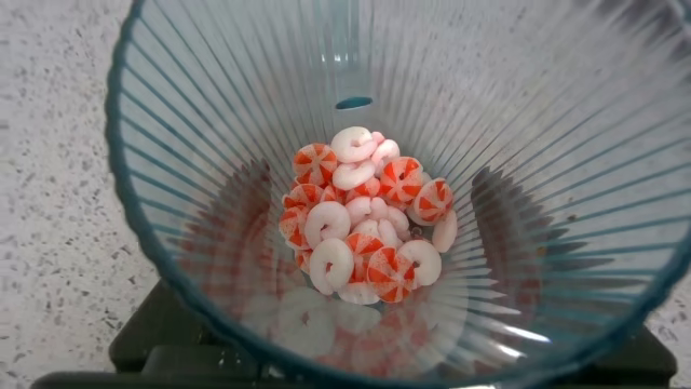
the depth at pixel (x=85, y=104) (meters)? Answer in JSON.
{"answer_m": 0.185}
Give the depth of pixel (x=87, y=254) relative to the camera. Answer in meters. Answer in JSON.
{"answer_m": 0.161}
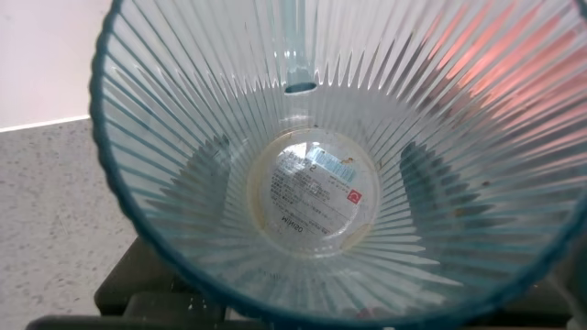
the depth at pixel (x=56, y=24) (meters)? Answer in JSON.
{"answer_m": 0.284}
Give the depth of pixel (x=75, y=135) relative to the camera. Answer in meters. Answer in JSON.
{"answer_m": 0.361}
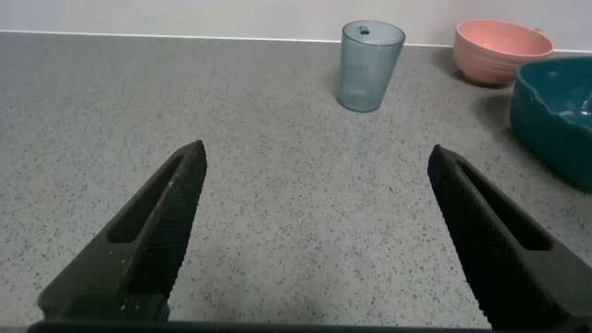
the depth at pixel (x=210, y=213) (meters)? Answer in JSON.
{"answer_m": 0.319}
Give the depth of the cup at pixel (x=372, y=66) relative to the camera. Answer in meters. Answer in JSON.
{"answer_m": 0.392}
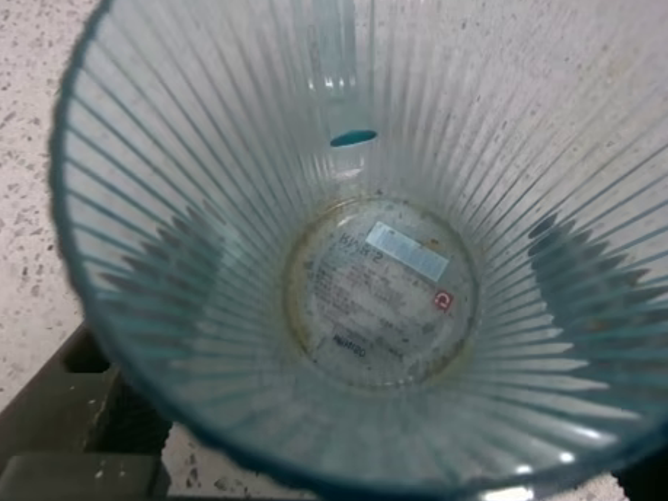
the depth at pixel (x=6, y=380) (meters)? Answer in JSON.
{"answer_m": 0.154}
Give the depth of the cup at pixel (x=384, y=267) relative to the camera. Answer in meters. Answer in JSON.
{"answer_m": 0.148}
